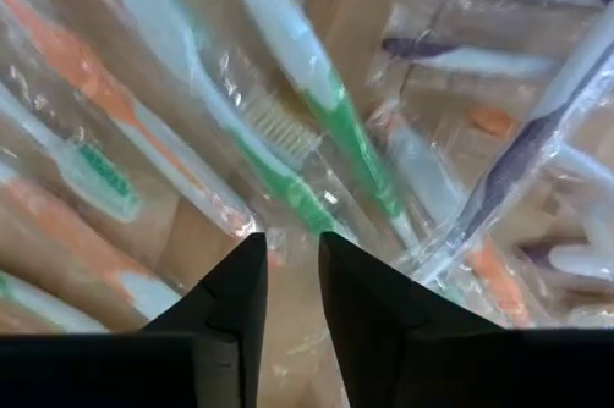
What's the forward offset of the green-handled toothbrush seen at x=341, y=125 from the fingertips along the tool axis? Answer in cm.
4.1 cm from the fingertips.
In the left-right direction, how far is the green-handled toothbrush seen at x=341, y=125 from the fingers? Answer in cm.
Just about 1.6 cm to the right.
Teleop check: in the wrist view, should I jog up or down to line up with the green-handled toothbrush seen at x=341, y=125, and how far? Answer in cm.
Estimate: 2.7 cm up.
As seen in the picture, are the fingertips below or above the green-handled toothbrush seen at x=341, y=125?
In the picture, the fingertips are below the green-handled toothbrush seen at x=341, y=125.
